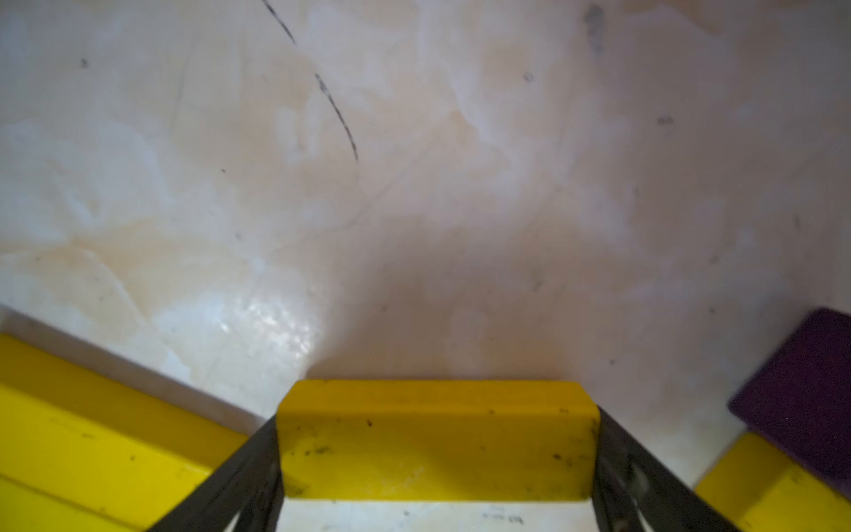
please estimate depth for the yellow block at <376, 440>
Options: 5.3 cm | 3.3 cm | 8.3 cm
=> 8.3 cm
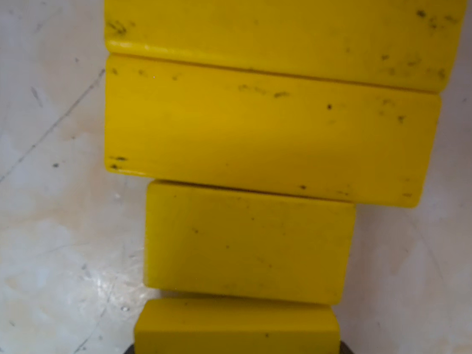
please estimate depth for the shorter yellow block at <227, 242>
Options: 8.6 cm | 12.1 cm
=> 8.6 cm
